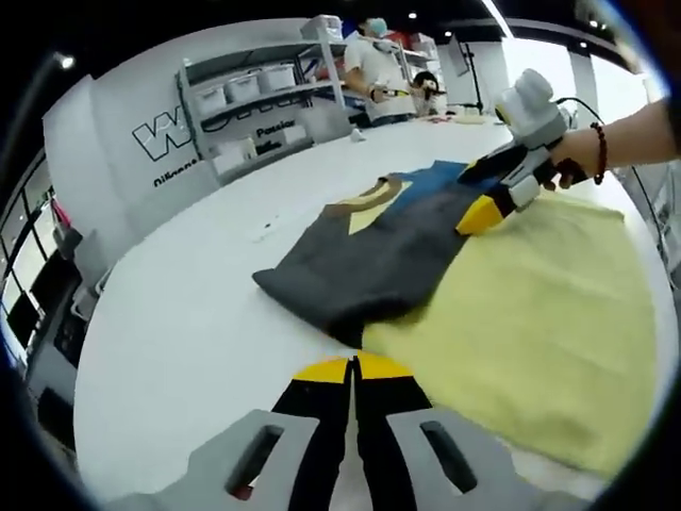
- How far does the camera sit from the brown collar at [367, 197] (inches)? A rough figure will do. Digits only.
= 12
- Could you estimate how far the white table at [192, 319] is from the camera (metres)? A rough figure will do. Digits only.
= 0.19
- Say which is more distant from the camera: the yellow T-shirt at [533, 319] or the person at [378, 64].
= person
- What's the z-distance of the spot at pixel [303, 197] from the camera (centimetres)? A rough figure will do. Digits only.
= 39
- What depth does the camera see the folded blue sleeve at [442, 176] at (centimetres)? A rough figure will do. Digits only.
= 33
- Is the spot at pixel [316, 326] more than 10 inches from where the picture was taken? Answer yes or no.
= No
